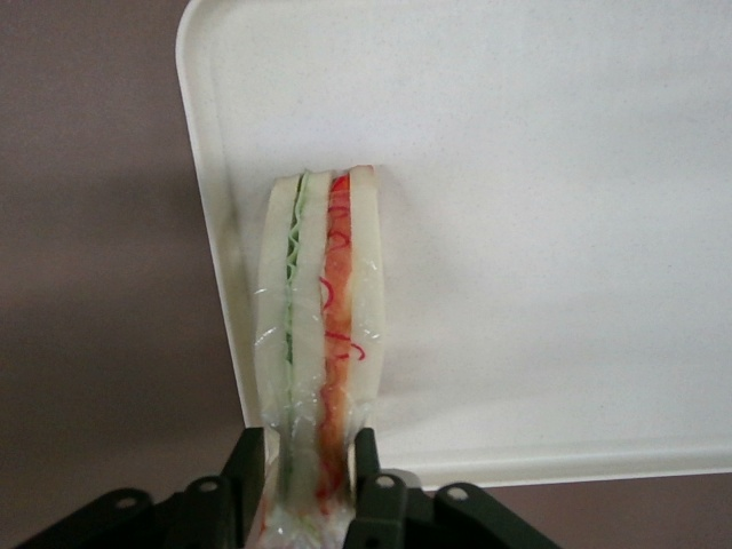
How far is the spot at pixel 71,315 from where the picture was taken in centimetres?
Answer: 23.5 centimetres.
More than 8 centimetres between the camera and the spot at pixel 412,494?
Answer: Yes.
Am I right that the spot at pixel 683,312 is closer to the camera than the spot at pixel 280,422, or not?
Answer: No.
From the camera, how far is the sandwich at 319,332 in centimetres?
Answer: 16.9 centimetres.
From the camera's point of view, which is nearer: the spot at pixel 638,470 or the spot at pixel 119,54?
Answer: The spot at pixel 119,54.
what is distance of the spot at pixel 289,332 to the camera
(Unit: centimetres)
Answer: 17.0 centimetres.
